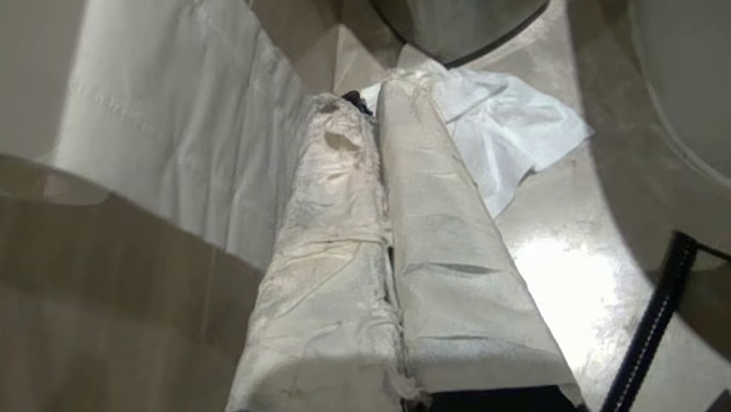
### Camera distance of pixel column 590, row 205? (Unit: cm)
approximately 77.2 centimeters

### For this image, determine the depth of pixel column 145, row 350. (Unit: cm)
approximately 42.9 centimeters

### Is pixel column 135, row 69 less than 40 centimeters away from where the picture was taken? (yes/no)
yes

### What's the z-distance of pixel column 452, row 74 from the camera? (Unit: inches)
approximately 32.3 inches

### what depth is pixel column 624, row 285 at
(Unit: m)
approximately 0.746 meters

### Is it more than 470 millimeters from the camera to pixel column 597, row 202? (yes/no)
yes

